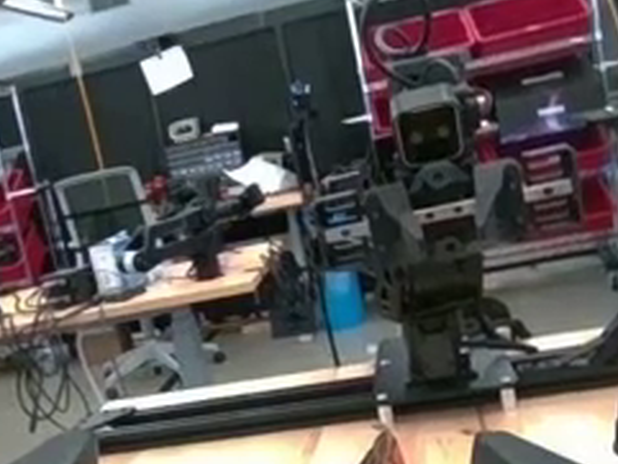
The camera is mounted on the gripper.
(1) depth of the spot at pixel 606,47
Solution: 163.2in
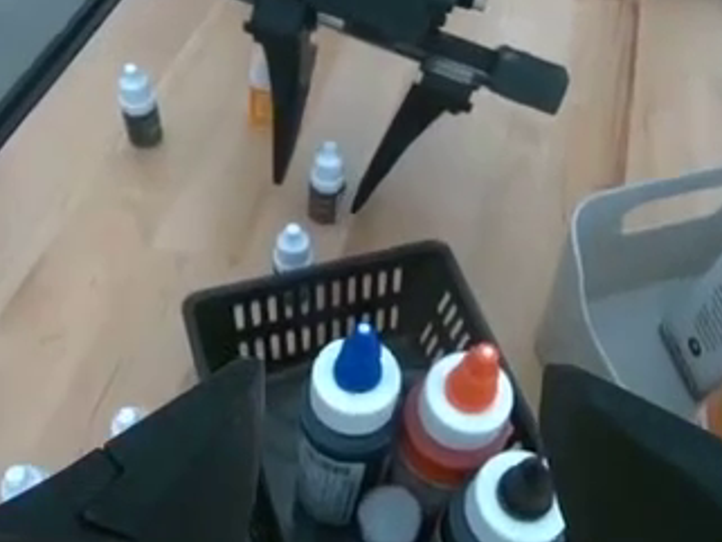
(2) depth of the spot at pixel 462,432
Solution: 8.6in
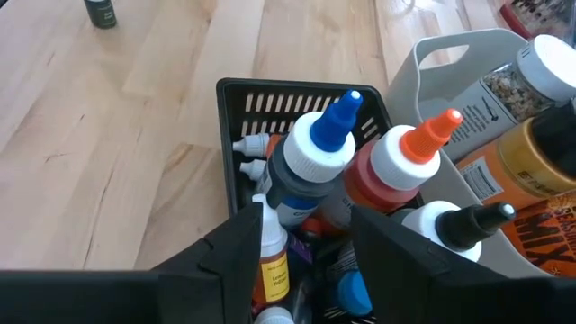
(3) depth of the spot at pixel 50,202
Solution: 6.6in
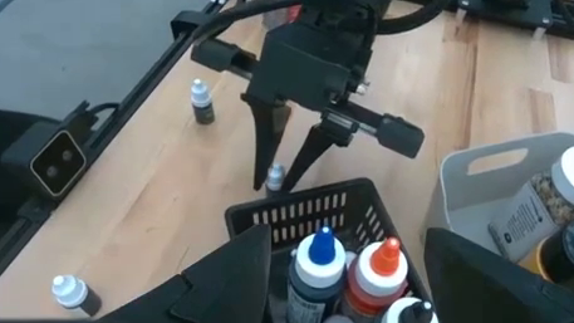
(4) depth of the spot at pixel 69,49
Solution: 68.0in
